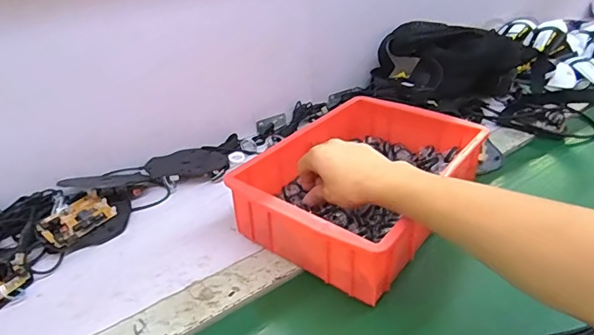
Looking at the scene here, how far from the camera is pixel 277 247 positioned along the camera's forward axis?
1.650ft

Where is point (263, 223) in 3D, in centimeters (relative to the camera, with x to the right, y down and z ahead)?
(-3.6, 6.0, 49.2)

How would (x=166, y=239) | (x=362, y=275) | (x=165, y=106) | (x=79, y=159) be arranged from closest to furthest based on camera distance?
(x=362, y=275) < (x=166, y=239) < (x=79, y=159) < (x=165, y=106)

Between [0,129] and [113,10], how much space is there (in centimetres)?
22.1

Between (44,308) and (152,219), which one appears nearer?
(44,308)

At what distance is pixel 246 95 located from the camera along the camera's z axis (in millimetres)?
754

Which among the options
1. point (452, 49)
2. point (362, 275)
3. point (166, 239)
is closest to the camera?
point (362, 275)

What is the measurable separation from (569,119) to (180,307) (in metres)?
0.67

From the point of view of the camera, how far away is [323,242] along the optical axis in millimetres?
442

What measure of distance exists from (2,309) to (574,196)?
77.0 cm

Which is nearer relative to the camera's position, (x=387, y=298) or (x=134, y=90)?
(x=387, y=298)

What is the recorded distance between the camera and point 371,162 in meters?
0.46

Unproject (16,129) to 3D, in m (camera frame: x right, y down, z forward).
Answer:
(-0.352, -0.048, 0.572)

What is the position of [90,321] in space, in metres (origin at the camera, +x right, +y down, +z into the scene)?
(-0.197, 0.147, 0.441)

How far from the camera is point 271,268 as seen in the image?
0.50 meters

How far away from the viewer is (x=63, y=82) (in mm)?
618

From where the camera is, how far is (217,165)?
655mm

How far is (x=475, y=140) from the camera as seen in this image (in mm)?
543

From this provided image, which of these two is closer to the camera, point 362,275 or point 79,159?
point 362,275

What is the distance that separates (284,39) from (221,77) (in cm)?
12.1

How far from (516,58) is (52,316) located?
0.76 m

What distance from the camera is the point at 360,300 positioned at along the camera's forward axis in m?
0.45

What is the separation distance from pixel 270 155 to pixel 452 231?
266mm
